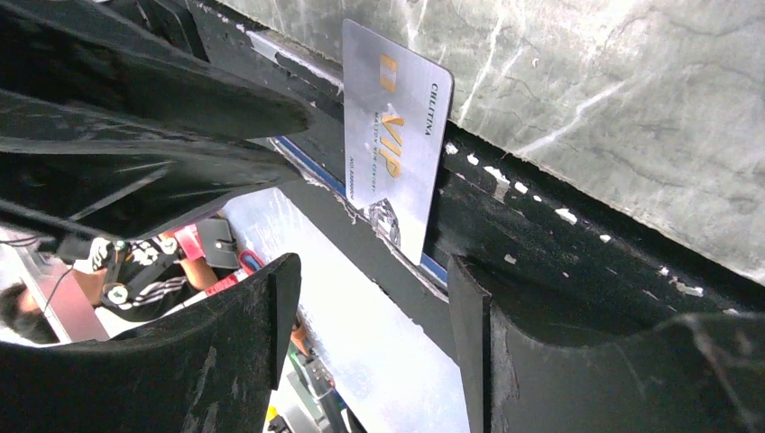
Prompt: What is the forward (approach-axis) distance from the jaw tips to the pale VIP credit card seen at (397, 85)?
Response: 33 mm

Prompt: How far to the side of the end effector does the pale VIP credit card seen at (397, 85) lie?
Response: 8 mm right

